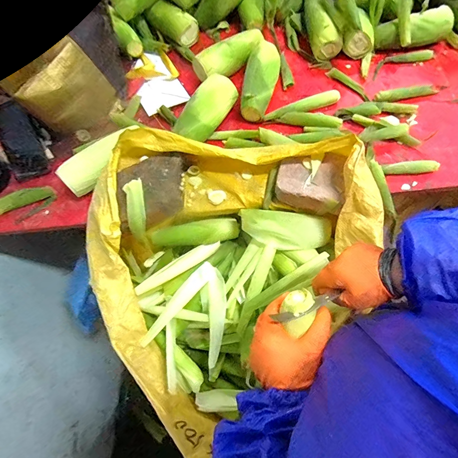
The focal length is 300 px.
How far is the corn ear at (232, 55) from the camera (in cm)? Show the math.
Edges: (194, 72), (263, 38)
Actual size ≈ 17.9 cm
Apparent size = √((263 − 194)² + (72 − 38)²) = 77 px
Depth = focal length × actual size / apparent size = 300 × 17.9 / 77 = 69.7 cm
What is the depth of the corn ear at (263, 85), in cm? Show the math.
Edges: (270, 42), (249, 122)
Actual size ≈ 18.6 cm
Apparent size = √((270 − 249)² + (122 − 42)²) = 83 px
Depth = focal length × actual size / apparent size = 300 × 18.6 / 83 = 67.2 cm
